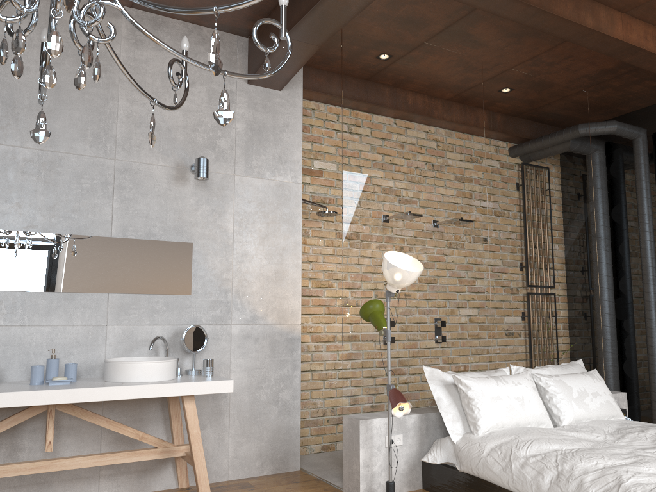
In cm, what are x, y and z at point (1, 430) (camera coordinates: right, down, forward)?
(-183, 103, 318)

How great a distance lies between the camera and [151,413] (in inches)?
151

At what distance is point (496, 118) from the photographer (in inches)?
193

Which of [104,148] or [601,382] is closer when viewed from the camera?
[104,148]

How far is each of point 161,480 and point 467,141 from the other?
136 inches

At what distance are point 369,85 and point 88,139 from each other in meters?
2.04

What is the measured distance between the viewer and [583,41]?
162 inches

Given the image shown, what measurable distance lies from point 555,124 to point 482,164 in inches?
42.2

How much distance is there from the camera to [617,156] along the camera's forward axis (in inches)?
246

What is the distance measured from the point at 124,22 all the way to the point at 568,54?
3563 mm

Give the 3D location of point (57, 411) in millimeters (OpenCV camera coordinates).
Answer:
(-1700, 1040, 3567)

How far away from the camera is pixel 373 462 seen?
3687mm

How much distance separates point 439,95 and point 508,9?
1001 mm

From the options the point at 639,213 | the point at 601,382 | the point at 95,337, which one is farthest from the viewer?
the point at 639,213

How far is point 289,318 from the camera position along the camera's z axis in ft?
14.5

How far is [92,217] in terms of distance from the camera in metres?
3.80

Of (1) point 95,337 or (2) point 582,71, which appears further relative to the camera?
(2) point 582,71

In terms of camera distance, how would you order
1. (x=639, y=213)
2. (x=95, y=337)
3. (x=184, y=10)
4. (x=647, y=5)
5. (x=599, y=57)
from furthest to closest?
(x=639, y=213) → (x=599, y=57) → (x=647, y=5) → (x=95, y=337) → (x=184, y=10)

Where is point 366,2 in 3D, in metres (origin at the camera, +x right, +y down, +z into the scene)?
(0.23, -1.49, 3.48)

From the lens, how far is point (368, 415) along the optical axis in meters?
3.86

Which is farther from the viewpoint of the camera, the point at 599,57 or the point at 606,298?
the point at 606,298

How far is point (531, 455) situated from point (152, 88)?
348cm

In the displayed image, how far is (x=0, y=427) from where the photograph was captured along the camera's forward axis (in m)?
3.18
